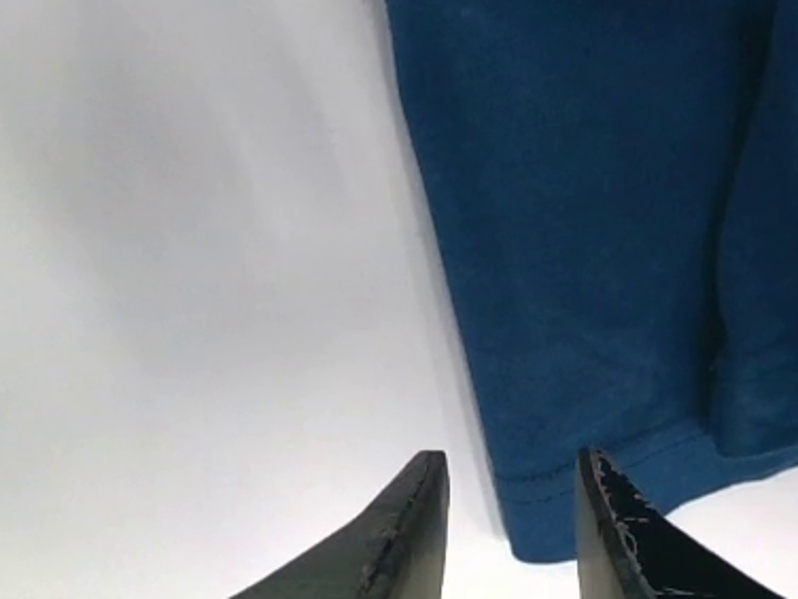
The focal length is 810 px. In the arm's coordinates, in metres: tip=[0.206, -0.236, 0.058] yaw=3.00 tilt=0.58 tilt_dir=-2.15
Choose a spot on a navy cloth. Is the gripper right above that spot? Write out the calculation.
Navy cloth: pixel (729, 98)
Going straight down, the gripper lands at: (449, 375)
Error right in the image ~ 0.062 m
Error up in the image ~ 0.062 m
Image right, in the arm's axes = (cos(yaw), sin(yaw)) = (cos(3.00), sin(3.00)) = (-0.990, 0.141)
Image up, in the arm's axes = (-sin(yaw), cos(yaw)) = (-0.141, -0.990)
Move = error right * image right + error up * image up = 0.062 * (-0.990, 0.141) + 0.062 * (-0.141, -0.990) = (-0.070, -0.053) m
Goal = tip + move = (0.206, -0.236) + (-0.070, -0.053) = (0.136, -0.289) m
Distance to move = sqrt((-0.070)**2 + (-0.053)**2) = 0.088 m
Lined up (within 0.02 m)? 0.088 >= 0.02, so no
